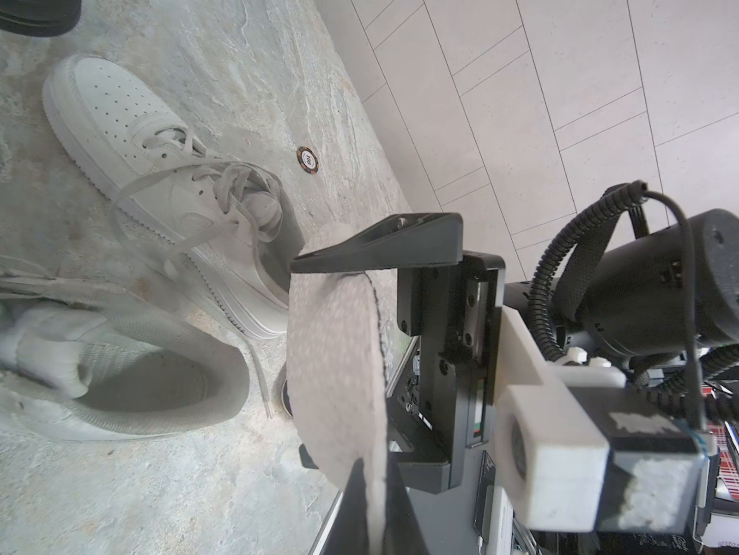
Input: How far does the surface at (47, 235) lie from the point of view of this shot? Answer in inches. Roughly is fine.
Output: 9 in
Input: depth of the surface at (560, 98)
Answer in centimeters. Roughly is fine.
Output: 58 cm
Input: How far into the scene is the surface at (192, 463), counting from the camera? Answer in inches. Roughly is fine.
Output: 11 in
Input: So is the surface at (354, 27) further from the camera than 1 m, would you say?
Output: no
